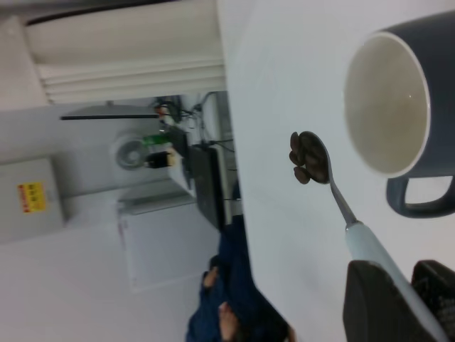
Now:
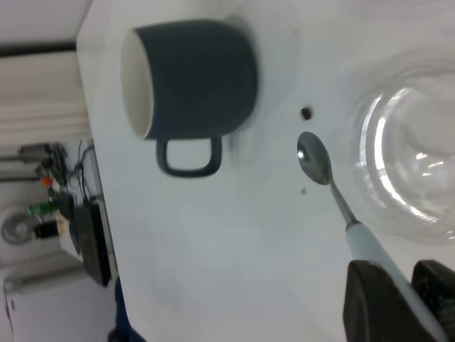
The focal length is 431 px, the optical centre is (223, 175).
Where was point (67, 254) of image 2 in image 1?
[173, 182]
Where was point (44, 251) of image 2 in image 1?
[153, 176]
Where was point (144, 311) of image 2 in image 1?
[280, 285]
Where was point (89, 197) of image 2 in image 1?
[207, 141]
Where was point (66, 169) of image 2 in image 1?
[182, 107]
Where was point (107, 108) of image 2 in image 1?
[255, 68]
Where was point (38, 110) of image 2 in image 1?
[176, 62]
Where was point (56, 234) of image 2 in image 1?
[166, 165]
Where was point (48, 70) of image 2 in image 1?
[187, 17]
